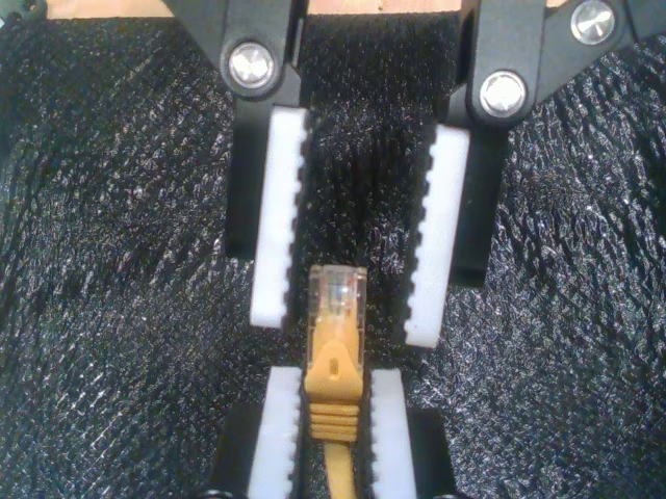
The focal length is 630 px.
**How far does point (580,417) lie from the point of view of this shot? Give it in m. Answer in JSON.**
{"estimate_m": 0.401}

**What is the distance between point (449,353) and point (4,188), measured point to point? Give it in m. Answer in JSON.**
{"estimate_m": 0.316}

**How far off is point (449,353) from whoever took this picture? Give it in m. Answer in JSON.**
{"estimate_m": 0.408}

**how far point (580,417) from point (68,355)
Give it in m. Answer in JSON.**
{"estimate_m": 0.332}

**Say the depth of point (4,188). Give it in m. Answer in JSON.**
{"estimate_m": 0.431}

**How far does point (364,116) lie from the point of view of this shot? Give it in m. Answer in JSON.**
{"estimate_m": 0.423}

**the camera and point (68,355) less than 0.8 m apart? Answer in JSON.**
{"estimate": true}

